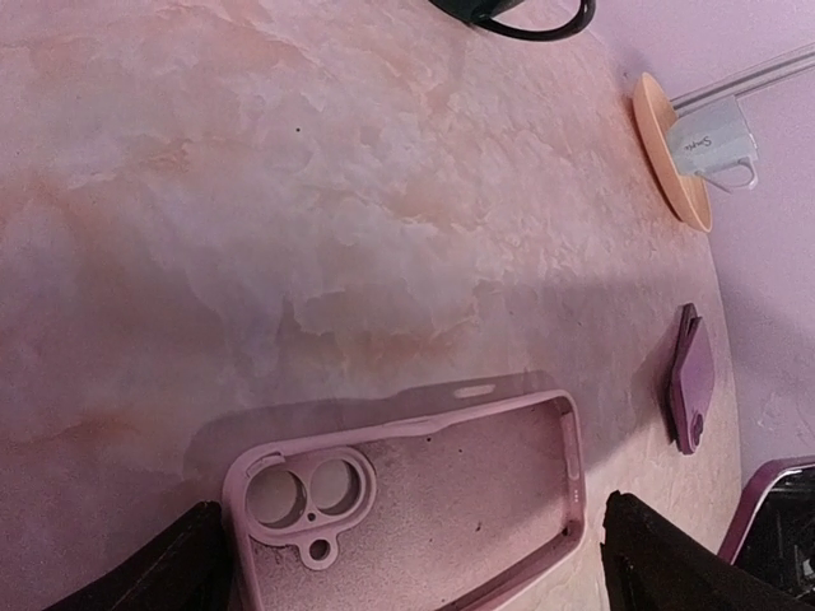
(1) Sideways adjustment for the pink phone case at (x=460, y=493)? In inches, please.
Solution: right: 0.7
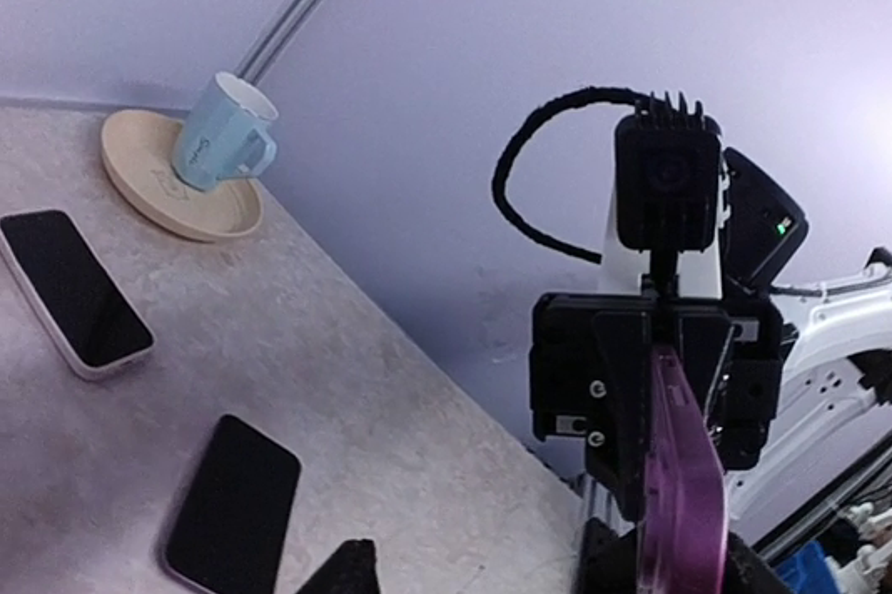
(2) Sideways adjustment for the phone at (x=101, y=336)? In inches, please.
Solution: left: 11.4
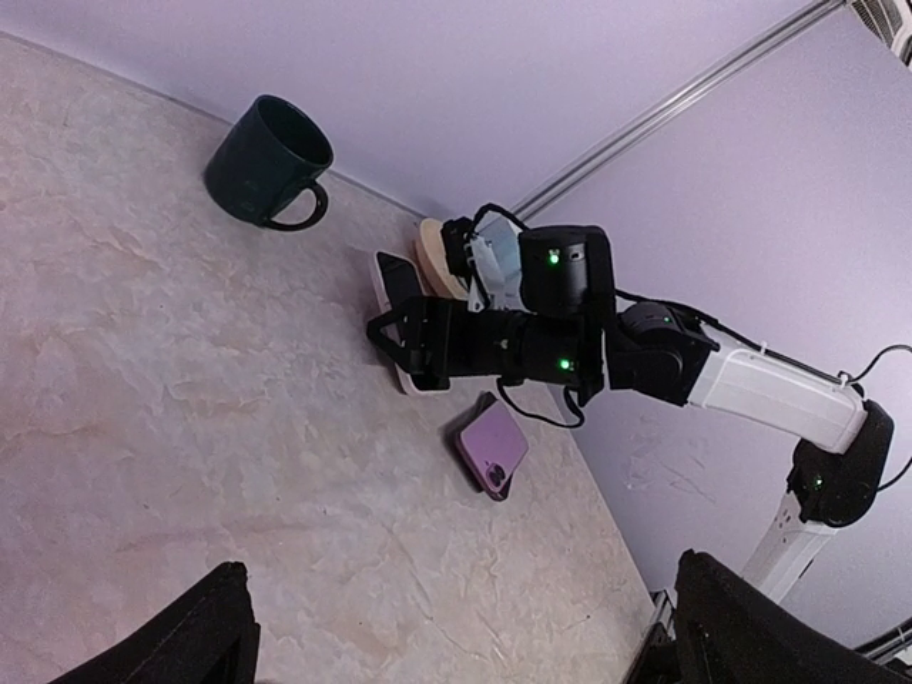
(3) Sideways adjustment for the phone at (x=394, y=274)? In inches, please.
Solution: left: 2.5
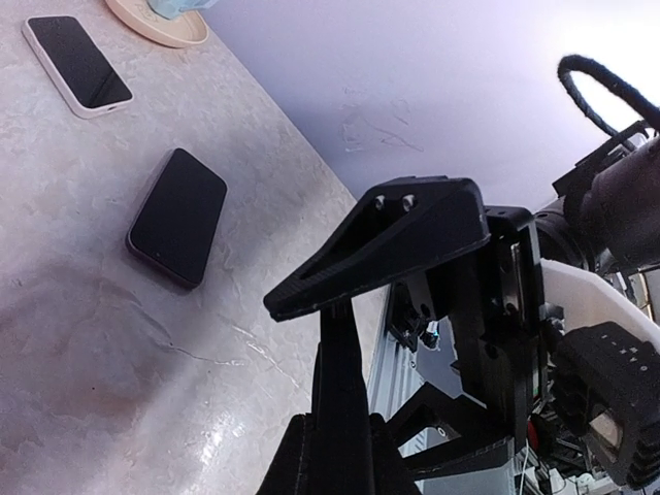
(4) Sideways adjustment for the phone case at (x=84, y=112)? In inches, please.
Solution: left: 8.5
